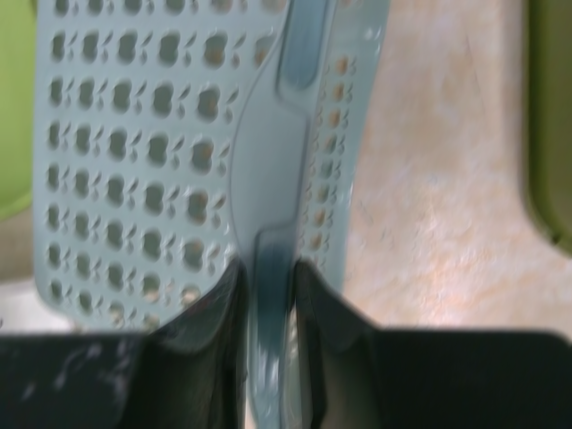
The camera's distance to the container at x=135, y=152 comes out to 169 mm.
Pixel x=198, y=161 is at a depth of 159 mm.
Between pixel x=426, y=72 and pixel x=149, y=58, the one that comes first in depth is pixel x=149, y=58.
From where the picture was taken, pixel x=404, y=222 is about 317 mm away.
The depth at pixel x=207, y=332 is 73 mm.
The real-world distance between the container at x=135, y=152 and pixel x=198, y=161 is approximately 35 mm.
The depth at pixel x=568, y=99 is 255 mm.
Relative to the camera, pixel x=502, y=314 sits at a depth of 314 mm.
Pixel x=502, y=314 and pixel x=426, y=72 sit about 225 mm from each other.
